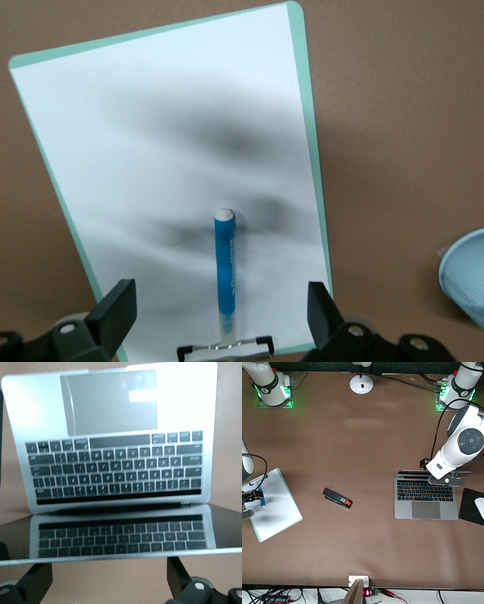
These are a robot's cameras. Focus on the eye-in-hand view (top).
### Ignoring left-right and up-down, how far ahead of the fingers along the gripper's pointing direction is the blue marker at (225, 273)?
8.4 cm or so.

